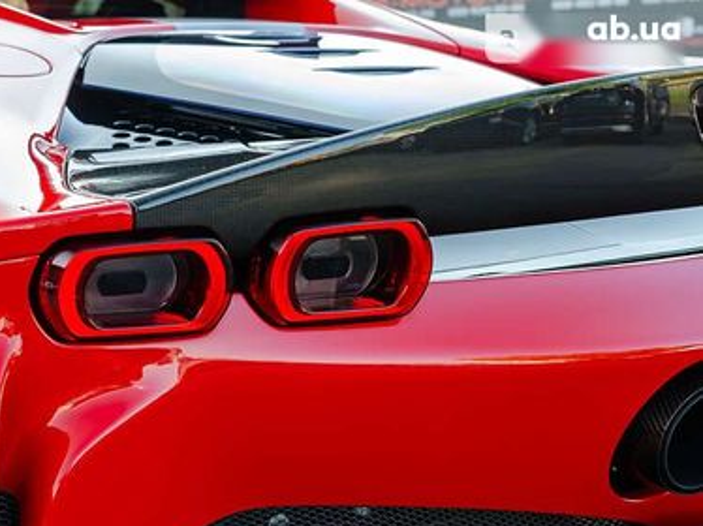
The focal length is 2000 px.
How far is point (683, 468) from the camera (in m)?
1.978
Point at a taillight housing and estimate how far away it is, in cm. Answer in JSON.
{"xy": [134, 290], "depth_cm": 175.6}
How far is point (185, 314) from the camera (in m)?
1.754
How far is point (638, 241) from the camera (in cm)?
192.8
